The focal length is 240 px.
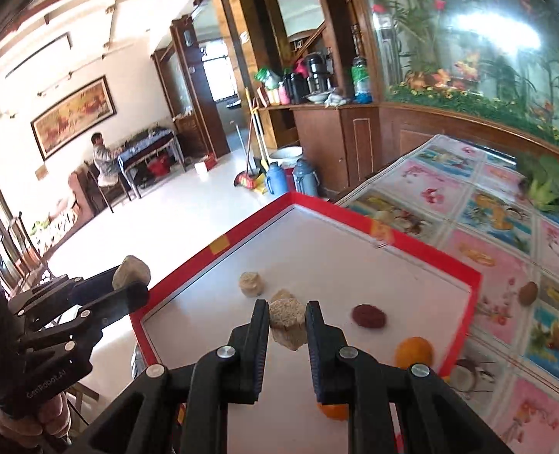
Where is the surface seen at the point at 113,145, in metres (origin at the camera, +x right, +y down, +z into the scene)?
(-3.150, -1.609, 3.505)

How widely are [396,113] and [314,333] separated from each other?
4.633 ft

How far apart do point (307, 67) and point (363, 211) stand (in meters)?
1.652

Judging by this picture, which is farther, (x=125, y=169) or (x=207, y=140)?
(x=207, y=140)

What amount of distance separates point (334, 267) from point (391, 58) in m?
1.404

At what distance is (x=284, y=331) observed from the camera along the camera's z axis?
10.6cm

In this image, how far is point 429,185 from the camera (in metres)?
0.337

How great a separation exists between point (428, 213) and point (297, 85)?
4.874 feet

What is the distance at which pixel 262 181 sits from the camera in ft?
7.222

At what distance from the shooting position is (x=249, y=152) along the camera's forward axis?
2309 mm

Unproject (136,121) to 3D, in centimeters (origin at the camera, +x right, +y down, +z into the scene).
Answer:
(-274.8, -209.6, 364.7)

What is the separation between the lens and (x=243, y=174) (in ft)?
7.518

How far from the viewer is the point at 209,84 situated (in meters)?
2.949

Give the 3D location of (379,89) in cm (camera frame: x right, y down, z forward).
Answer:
(57.9, -83.2, 114.4)

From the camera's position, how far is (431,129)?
1.006 meters

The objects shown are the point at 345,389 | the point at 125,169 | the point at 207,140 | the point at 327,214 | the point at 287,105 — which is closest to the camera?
the point at 345,389

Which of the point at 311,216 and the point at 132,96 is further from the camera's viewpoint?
the point at 132,96

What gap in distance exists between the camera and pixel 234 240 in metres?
0.282

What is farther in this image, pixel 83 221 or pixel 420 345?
pixel 83 221

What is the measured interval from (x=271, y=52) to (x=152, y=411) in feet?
7.262

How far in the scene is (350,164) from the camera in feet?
4.810

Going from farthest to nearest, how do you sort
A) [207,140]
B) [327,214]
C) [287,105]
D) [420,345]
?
[207,140]
[287,105]
[327,214]
[420,345]

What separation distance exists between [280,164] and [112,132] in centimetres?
383.2
